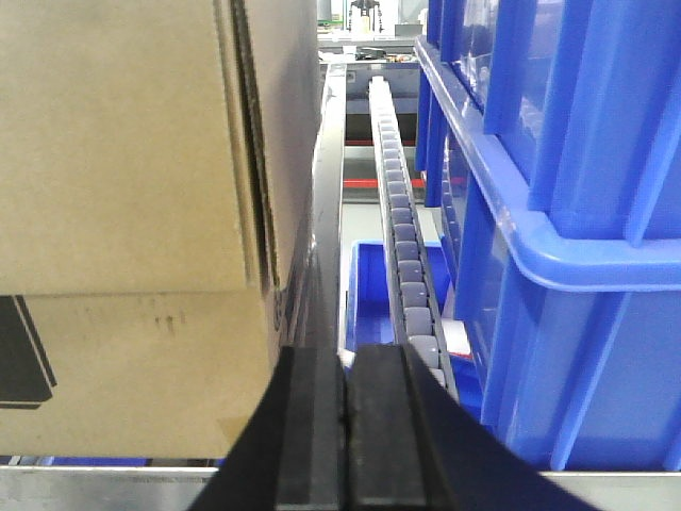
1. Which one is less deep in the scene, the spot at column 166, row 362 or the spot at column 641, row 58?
the spot at column 641, row 58
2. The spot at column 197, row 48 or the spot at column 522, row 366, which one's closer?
the spot at column 197, row 48
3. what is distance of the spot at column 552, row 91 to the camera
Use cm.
22.8 cm
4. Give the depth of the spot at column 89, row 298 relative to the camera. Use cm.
23.8 cm
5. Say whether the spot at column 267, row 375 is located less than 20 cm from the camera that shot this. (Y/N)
N
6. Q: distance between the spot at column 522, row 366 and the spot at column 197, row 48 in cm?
22.7 cm
